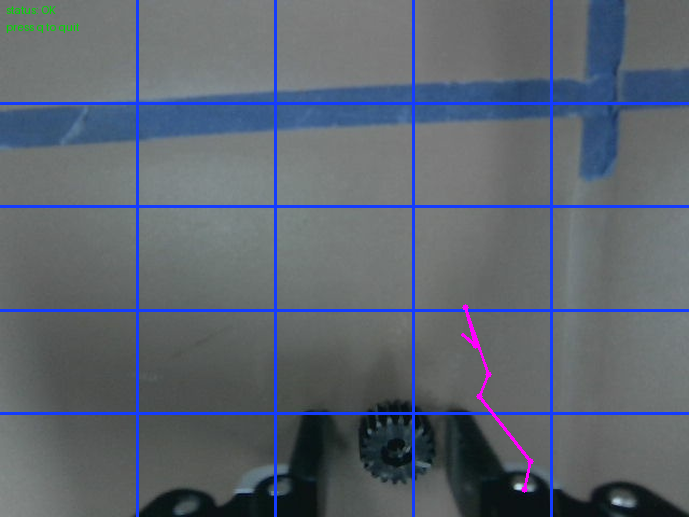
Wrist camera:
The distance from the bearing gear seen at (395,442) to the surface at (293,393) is 3 centimetres.
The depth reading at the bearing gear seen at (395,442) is 14 centimetres.
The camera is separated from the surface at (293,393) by 15 centimetres.
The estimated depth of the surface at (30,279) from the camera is 14 centimetres.
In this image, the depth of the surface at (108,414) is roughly 15 centimetres.
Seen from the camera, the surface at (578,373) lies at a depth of 15 centimetres.
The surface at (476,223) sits 14 centimetres from the camera.
